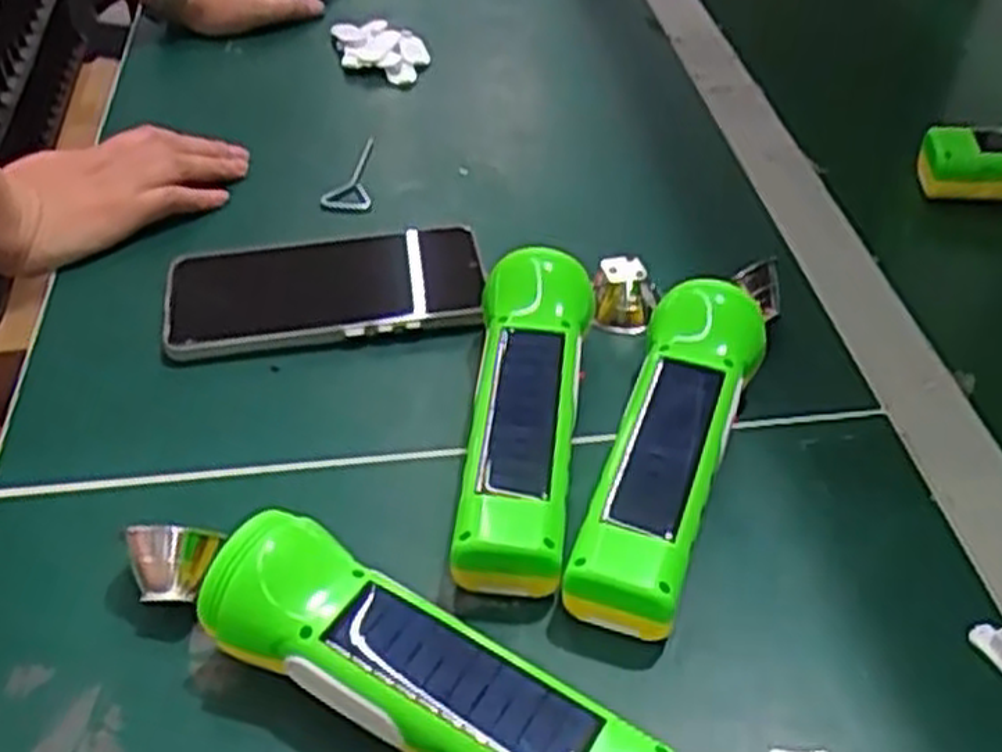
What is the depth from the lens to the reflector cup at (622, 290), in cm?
51.3
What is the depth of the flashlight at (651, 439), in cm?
42.1
